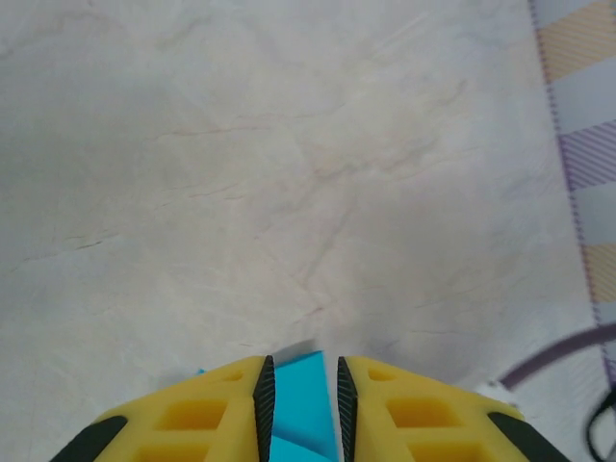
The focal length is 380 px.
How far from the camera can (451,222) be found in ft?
1.074

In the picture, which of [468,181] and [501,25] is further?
[501,25]

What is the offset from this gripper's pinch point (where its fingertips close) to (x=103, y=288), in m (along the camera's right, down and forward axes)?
(-0.083, -0.012, 0.063)

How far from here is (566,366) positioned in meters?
0.433

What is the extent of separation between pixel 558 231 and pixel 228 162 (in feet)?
1.521

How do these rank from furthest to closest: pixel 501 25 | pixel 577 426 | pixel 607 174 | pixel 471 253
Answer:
pixel 607 174
pixel 501 25
pixel 577 426
pixel 471 253

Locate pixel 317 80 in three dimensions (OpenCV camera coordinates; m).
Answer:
(0.010, -0.101, 0.250)

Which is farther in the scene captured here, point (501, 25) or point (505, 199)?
point (501, 25)

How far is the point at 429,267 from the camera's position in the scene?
0.298 meters

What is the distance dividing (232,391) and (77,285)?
0.111 meters

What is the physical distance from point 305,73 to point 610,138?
53.0 cm

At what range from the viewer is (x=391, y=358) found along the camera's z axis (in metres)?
0.255

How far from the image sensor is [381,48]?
30.1cm

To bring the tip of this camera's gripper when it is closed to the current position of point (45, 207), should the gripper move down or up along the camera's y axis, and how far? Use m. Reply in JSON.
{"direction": "up", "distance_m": 0.045}

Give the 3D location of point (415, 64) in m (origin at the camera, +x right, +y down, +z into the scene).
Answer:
(0.099, -0.147, 0.329)

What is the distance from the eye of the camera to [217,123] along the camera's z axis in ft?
0.656

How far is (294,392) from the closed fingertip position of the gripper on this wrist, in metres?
0.118

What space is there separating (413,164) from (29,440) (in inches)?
11.21

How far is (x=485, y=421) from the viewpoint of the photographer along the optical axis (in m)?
0.061

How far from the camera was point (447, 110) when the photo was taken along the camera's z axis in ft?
1.151

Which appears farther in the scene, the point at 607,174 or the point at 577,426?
the point at 607,174

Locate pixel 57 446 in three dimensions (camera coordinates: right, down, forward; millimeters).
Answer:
(-91, 79, 139)

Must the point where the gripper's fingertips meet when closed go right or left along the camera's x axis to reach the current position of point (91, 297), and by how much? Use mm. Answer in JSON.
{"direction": "left", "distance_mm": 87}

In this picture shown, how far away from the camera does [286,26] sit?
0.789ft

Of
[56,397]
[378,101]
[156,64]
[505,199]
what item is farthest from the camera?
[505,199]

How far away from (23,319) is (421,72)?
0.333 metres

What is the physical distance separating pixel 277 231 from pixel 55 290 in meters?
0.109
